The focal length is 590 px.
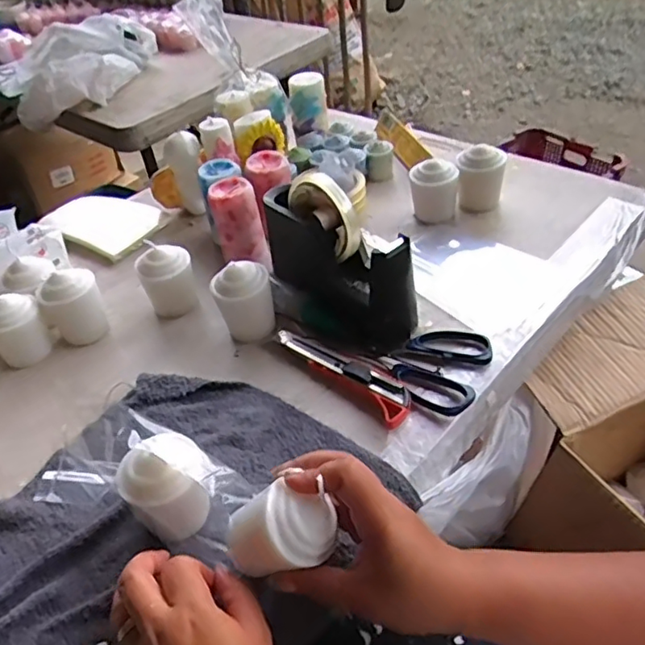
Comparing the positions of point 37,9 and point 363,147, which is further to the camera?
point 37,9

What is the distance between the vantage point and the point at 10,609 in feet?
1.318

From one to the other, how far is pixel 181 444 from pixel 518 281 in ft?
1.278

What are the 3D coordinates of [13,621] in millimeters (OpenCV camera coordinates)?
(-207, 200, 393)

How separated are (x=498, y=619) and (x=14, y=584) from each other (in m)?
0.324

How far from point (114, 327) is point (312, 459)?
1.096 ft

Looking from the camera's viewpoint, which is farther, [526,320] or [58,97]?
[58,97]

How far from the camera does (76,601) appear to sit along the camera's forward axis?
1.317ft

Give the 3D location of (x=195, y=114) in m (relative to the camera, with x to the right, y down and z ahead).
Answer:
(-0.240, -0.394, 1.109)

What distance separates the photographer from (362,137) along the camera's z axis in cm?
80.5

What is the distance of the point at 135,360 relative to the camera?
58.4 cm

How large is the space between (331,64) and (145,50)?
1410 mm

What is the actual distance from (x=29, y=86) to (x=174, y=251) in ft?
2.564

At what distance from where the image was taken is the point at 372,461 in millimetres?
463

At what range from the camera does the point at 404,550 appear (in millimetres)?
342

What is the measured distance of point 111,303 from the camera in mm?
654

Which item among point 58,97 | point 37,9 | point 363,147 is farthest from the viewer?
point 37,9

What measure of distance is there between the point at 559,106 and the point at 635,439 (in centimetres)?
230.3

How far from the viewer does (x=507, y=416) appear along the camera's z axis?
60.1cm

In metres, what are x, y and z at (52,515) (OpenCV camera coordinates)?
(-0.209, 0.150, 0.455)

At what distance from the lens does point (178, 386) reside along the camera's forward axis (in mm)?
539

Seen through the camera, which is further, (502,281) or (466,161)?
(466,161)

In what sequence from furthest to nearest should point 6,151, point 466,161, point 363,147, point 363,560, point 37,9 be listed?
point 6,151 > point 37,9 > point 363,147 > point 466,161 > point 363,560
